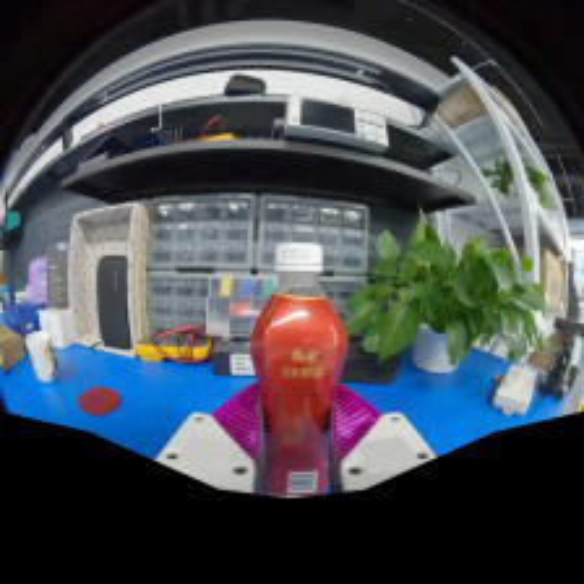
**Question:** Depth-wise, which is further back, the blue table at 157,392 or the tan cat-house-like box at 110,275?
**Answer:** The more distant is the tan cat-house-like box.

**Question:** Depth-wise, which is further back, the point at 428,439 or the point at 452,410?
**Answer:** The more distant is the point at 452,410.

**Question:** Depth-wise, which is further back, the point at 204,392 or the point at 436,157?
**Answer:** The more distant is the point at 436,157.

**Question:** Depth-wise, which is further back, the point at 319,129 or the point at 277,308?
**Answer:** The more distant is the point at 319,129.

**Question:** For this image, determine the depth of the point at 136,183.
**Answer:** Around 49.0 cm.

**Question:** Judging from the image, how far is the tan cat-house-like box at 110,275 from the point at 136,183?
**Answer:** approx 28.5 cm

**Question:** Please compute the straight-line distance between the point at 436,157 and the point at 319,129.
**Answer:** It comes to 52.4 cm.

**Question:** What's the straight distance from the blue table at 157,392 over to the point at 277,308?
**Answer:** That's roughly 37.2 cm.

